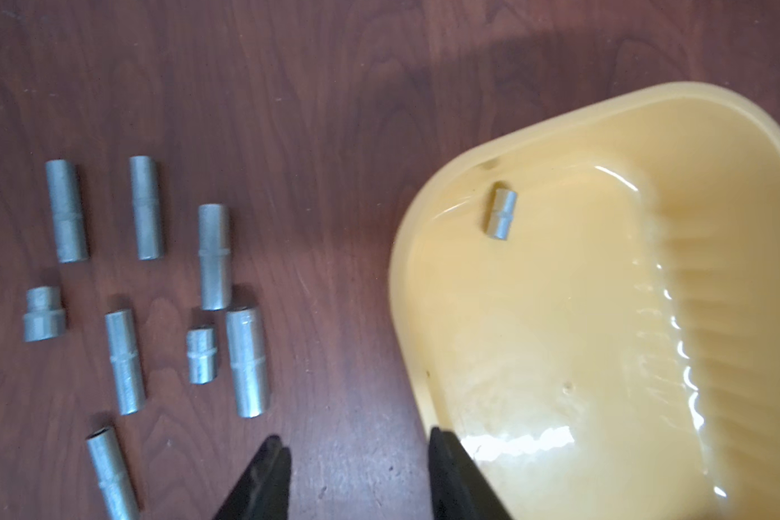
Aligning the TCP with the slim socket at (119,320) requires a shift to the left.
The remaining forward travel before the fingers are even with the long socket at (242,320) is 8.2 cm.
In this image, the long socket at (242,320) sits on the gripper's left.
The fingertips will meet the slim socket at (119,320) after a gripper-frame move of 12.1 cm to the left, 3.5 cm down and 8.3 cm forward.
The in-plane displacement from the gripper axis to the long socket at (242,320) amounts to 6.0 cm to the left and 3.4 cm down.
